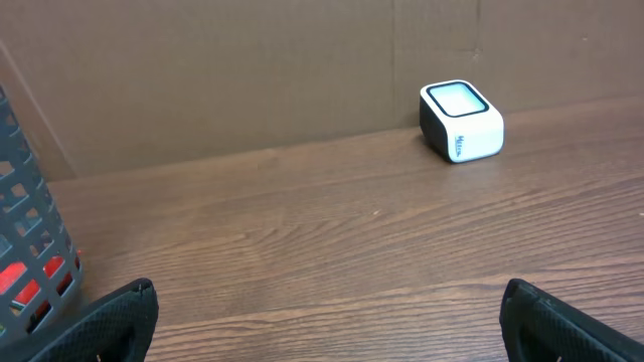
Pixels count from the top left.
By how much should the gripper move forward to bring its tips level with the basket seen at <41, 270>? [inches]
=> approximately 5 in
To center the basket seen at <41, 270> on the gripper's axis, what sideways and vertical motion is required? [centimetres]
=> 23 cm to the left / 11 cm down
